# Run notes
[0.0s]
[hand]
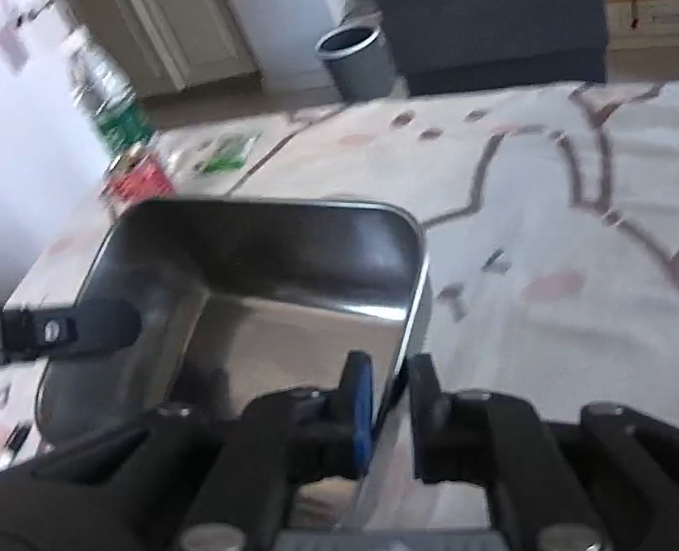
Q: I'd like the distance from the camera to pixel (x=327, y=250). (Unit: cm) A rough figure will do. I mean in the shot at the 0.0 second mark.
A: 20
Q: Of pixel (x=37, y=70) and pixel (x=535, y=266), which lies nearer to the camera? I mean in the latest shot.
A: pixel (x=535, y=266)
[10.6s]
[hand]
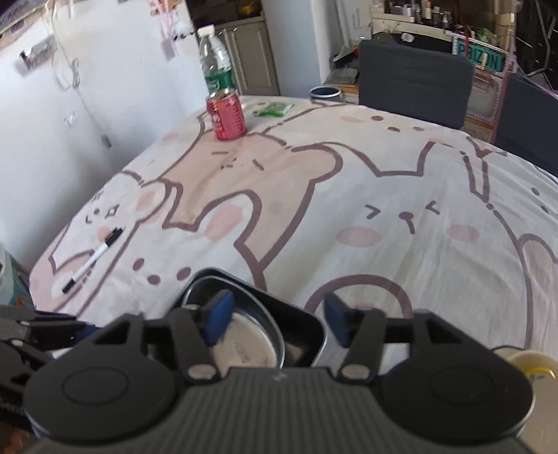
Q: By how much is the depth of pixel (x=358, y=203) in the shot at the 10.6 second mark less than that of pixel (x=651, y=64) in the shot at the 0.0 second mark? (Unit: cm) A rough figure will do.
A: 142
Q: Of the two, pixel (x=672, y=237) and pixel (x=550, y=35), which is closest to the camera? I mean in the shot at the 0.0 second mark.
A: pixel (x=672, y=237)
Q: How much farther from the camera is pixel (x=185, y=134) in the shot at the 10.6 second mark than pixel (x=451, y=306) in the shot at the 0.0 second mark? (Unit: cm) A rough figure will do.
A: 9
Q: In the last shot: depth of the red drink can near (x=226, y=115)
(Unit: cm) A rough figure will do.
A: 44
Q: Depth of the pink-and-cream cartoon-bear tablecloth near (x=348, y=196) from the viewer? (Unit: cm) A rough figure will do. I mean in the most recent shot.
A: 34
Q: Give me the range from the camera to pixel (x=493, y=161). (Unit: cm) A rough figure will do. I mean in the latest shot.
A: 33
